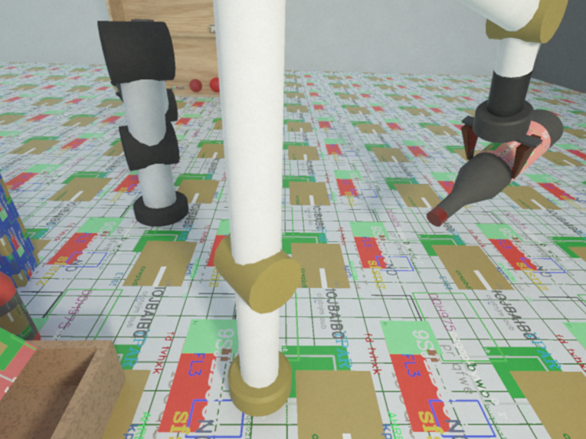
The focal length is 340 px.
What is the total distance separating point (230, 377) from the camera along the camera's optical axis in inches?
16.18

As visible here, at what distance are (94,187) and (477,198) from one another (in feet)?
2.906

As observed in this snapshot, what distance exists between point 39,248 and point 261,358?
553 mm

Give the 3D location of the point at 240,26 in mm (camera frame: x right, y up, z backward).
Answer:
(-32, 117, -208)

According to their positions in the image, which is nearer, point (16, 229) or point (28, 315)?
point (28, 315)

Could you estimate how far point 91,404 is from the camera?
0.358 meters

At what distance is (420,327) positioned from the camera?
1.745 ft

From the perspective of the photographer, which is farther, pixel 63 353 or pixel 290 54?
pixel 290 54

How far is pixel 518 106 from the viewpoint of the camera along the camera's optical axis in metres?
0.500

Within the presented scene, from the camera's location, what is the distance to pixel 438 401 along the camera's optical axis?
43.1 cm

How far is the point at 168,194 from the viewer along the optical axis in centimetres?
74.3

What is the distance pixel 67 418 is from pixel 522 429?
19.50 inches

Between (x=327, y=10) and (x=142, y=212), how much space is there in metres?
2.329

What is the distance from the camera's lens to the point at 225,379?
1.462 ft

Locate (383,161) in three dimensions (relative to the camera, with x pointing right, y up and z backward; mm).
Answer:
(292, 187, -1113)

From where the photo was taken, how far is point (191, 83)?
5.856 feet
